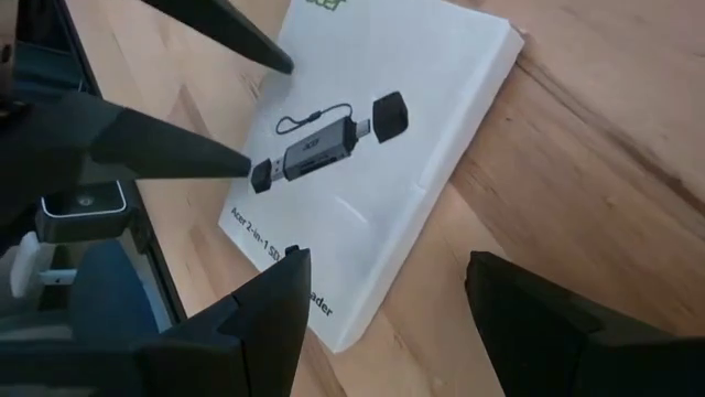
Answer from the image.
- Tell me which of the spot at pixel x=315, y=350 and the box at x=375, y=154 is more distant from the lens. Tell me briefly.
- The spot at pixel x=315, y=350 is further away.
- How far away does the spot at pixel x=106, y=195 sit from the point where this was shot? Tell me briefly.
- Somewhere near 0.241 metres.
- the depth at the spot at pixel x=279, y=277? Tell me briefly.
- About 0.084 metres.
- Checking: how far is the spot at pixel x=574, y=81 from the box at x=375, y=154? Tell me briefly.
- Straight line: 0.059 metres.
- How much distance separates the camera from the spot at pixel x=334, y=39? Tell me briefly.
- That's 0.129 metres.
- Which is the far one, the spot at pixel x=140, y=42 or the spot at pixel x=632, y=49? Tell me briefly.
- It would be the spot at pixel x=140, y=42.
